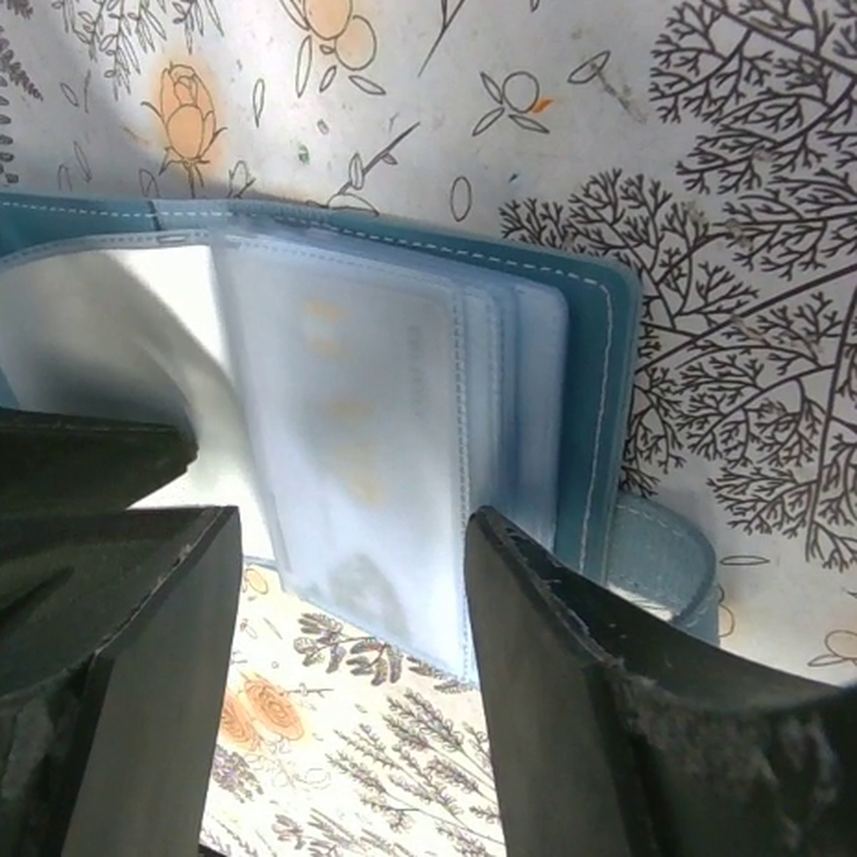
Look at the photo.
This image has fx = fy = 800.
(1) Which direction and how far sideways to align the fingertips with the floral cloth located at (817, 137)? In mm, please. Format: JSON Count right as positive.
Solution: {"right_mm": 56}
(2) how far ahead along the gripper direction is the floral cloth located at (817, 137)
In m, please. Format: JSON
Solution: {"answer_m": 0.005}
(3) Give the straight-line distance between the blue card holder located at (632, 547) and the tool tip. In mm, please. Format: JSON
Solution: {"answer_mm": 51}
